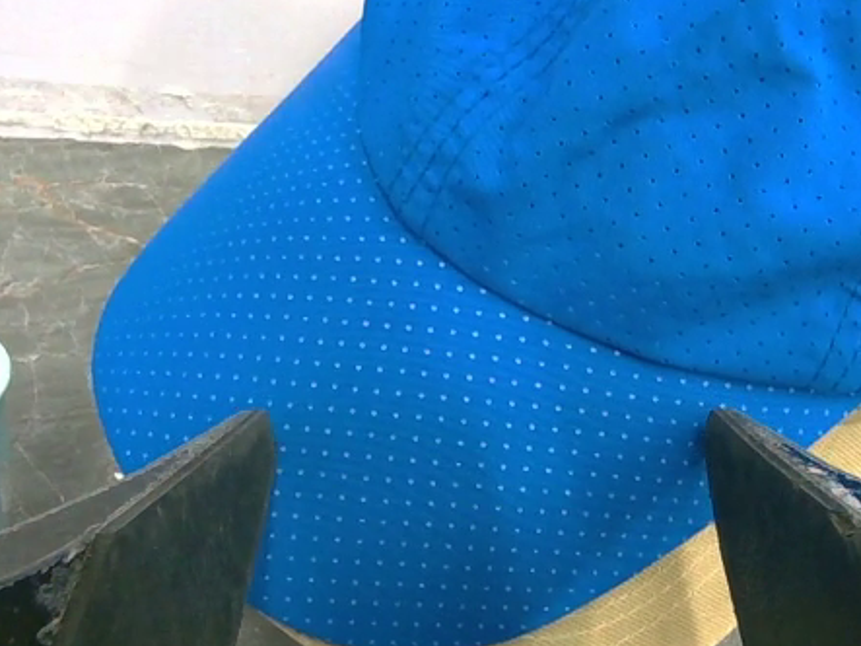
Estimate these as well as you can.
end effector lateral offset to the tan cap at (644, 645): right by 30 millimetres
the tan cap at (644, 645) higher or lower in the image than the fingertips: lower
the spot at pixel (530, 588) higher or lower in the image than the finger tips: lower
